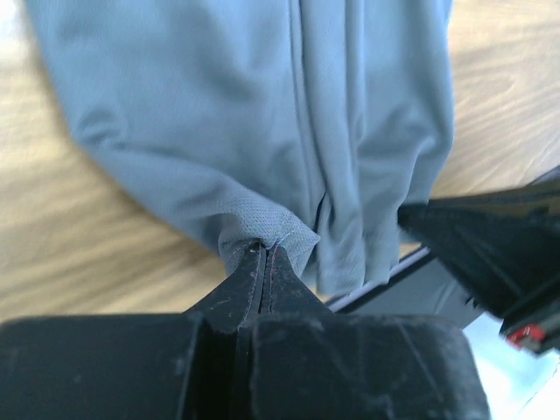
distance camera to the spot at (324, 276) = 192 millimetres.
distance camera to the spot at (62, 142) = 122 millimetres.
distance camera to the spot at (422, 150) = 207 millimetres.
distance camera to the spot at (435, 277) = 311 millimetres.
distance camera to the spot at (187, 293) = 173 millimetres.
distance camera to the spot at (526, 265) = 166 millimetres.
